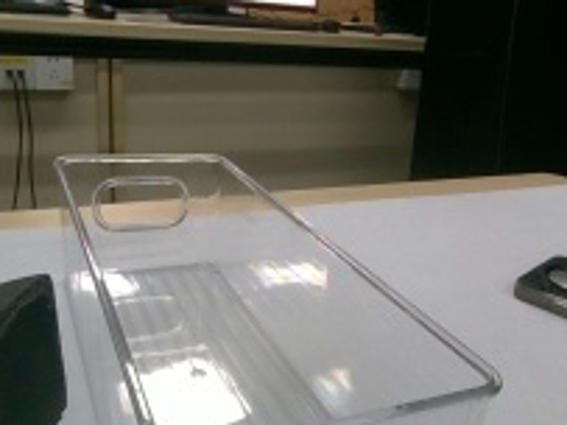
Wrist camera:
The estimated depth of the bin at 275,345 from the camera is 0.30 m.
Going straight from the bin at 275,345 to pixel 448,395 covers 0.15 m.
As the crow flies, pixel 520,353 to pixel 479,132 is 1.41 m.
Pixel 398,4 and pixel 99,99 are 1.35 m apart.
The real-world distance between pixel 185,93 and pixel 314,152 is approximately 0.47 m.
